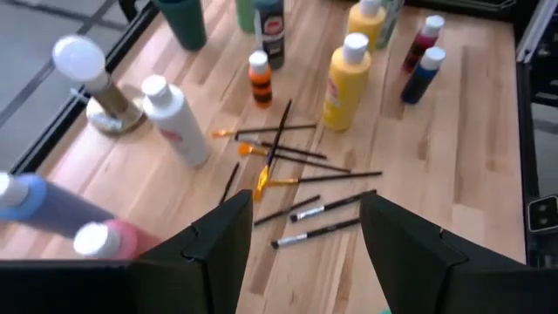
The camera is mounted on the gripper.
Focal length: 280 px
Is the pink bottle at column 109, row 240 situated to the left of the gripper? -> Yes
If the pink bottle at column 109, row 240 marks the destination, how far should the blue bottle at column 39, row 205 travel left/right, up/down and forward/back as the camera sees it? In mm, please. Positive means left and up and forward. -> -97, -23, -42
